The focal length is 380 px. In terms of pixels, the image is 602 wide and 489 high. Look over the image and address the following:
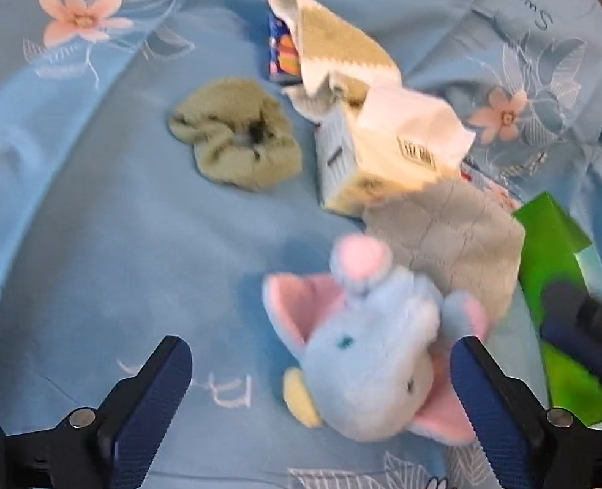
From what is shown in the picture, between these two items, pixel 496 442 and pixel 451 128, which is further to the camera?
pixel 451 128

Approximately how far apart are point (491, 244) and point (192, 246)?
22.6 cm

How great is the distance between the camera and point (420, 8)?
328 mm

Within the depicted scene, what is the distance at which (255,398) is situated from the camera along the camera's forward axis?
176mm

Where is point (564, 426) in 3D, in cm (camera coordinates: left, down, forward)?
(-5.7, 4.1, 6.1)

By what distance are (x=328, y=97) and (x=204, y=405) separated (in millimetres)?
245

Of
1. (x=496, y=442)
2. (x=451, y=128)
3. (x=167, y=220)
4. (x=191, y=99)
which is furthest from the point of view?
(x=451, y=128)

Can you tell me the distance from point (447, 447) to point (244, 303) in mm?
162

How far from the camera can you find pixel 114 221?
0.614 feet

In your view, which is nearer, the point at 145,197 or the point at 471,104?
the point at 145,197

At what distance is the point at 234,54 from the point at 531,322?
41.4cm

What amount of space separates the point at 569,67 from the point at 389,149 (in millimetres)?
356

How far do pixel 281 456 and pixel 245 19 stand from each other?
404 millimetres

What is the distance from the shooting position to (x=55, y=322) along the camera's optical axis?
0.144 meters

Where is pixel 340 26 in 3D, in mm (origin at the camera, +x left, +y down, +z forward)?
(-36, -213, 325)

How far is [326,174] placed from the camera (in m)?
0.280

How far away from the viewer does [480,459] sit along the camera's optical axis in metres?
0.218

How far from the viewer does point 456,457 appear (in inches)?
8.22

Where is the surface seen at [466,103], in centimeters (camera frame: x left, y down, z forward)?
(-20.1, -17.3, 40.7)

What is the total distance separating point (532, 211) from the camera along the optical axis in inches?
15.04

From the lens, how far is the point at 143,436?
0.076 m

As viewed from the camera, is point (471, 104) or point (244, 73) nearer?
point (244, 73)

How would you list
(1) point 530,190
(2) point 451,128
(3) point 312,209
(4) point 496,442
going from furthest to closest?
(1) point 530,190 > (2) point 451,128 > (3) point 312,209 > (4) point 496,442
